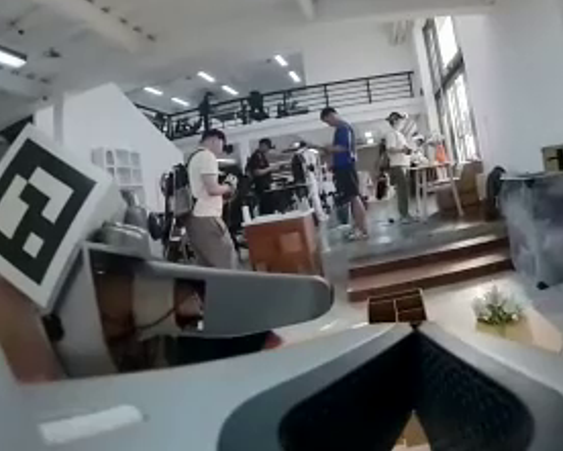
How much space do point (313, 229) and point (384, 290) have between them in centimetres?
92.5

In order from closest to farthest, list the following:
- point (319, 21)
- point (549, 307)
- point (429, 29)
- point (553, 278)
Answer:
point (549, 307)
point (553, 278)
point (319, 21)
point (429, 29)

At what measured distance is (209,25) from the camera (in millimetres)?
2953

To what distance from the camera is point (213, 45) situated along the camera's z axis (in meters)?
2.975

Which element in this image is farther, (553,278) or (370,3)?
(370,3)

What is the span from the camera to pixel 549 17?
1286 mm

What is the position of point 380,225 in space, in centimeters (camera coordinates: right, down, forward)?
(123.3, 2.1, 383.3)

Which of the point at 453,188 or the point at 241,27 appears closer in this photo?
the point at 241,27

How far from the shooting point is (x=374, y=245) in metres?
3.068

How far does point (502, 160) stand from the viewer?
2.703m

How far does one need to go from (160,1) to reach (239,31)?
803 millimetres

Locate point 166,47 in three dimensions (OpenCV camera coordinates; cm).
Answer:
(-136.3, -179.2, 316.4)

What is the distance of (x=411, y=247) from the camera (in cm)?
273.1

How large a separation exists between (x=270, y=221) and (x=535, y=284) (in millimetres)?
2208

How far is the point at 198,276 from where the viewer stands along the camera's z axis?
14.8 centimetres

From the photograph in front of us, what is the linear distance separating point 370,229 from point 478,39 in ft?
8.972

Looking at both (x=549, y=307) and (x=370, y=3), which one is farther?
(x=370, y=3)

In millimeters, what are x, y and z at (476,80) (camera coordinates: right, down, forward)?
(2279, -1792, 2952)

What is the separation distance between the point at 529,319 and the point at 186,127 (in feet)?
19.535

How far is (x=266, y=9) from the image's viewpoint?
272.2 centimetres

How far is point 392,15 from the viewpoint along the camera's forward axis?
239.4 cm

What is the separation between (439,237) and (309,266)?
1.273 m

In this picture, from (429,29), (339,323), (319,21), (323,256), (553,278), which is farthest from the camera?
(429,29)
